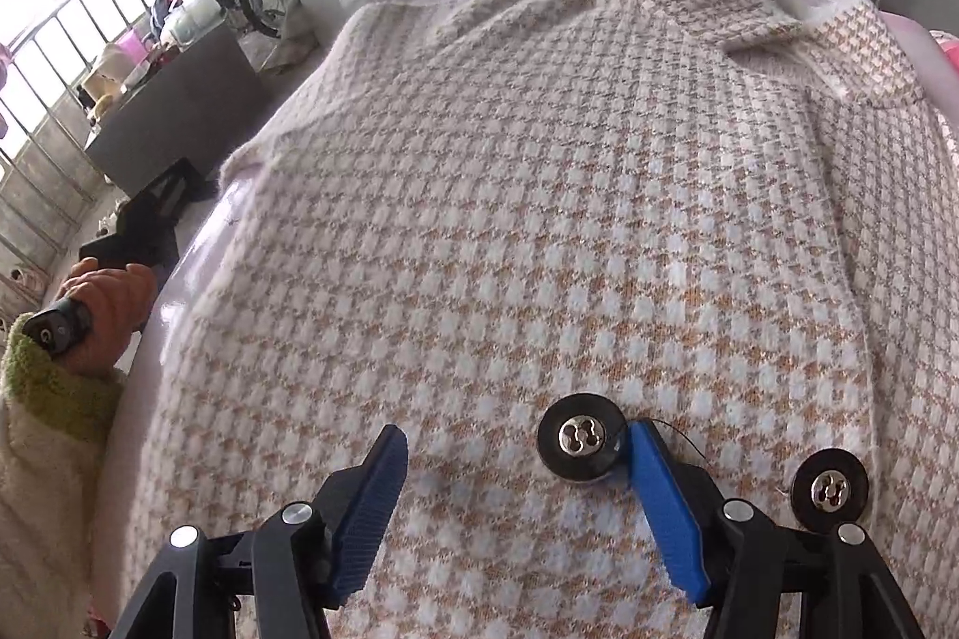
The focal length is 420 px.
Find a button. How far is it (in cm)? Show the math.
Location: (581, 431)
Edges: (536, 437), (626, 437)
Apparent span = 626 - 536 = 90 px
Real span ≈ 2.6 cm
Distance from the camera = focal length × real span / apparent span = 420 × 2.6 / 90 = 12.1 cm
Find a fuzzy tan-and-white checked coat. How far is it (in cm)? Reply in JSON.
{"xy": [656, 190], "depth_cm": 15.4}
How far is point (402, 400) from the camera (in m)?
0.14
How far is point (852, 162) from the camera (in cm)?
15.9
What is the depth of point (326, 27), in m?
1.15
